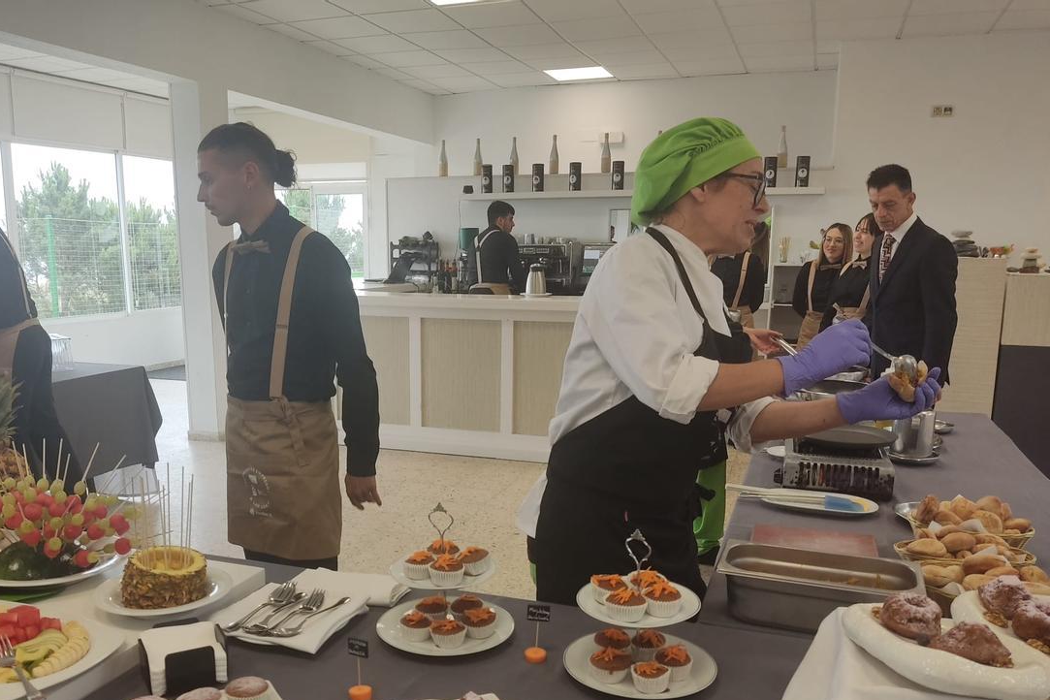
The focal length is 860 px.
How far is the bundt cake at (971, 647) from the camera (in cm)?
93.1
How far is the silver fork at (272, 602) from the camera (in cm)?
144.4
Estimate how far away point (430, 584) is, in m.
1.359
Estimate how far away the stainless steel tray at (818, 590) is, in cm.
143.3
